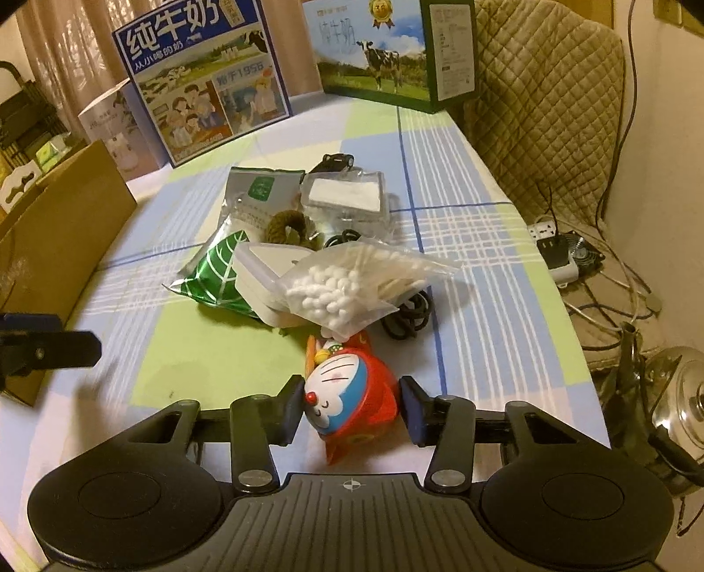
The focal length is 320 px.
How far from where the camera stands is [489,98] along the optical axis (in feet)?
1.595

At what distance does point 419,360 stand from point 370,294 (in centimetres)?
6.1

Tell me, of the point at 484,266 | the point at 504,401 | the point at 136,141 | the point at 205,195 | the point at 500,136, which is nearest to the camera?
the point at 504,401

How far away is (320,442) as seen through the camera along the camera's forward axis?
0.164 m

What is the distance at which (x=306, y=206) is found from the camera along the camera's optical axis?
23.7 centimetres

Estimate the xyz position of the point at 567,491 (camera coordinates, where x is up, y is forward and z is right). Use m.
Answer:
(-0.036, 0.045, 0.041)

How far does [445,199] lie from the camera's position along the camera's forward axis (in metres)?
0.273

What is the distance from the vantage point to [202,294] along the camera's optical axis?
0.720ft

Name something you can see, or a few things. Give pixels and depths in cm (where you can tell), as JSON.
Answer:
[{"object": "black cable", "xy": [409, 313]}, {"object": "clear packet", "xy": [343, 194]}, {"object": "kettle", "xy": [669, 396]}, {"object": "white box", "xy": [264, 273], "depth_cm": 17.3}, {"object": "red Doraemon toy", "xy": [348, 396], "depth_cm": 11.6}, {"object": "quilted chair", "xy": [546, 97], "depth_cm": 47.6}]

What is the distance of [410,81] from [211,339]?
0.411m

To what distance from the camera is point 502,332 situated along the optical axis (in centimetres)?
18.4

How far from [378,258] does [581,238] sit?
63.3 centimetres

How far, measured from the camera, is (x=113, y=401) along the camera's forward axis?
201 millimetres

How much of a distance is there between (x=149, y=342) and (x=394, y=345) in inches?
7.72

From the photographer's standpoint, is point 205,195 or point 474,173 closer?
point 474,173

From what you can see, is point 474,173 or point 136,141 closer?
point 474,173

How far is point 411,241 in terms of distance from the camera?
0.810ft

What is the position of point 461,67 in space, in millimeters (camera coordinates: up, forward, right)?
(343, 369, 160)
